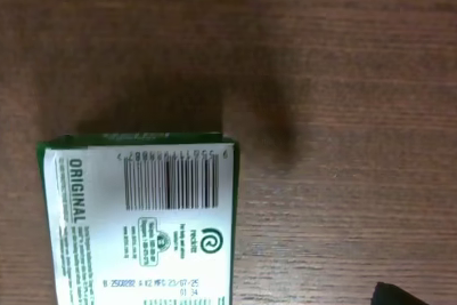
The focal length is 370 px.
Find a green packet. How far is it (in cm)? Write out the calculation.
Location: (141, 186)
Edge pixels: (52, 256), (231, 256)
Apparent span = 231 - 52 = 179 px
Real span ≈ 5.2 cm
Distance = focal length * real span / apparent span = 370 * 5.2 / 179 = 10.7 cm
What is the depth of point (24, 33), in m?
0.12
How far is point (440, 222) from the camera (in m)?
0.14
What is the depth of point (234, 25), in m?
0.12
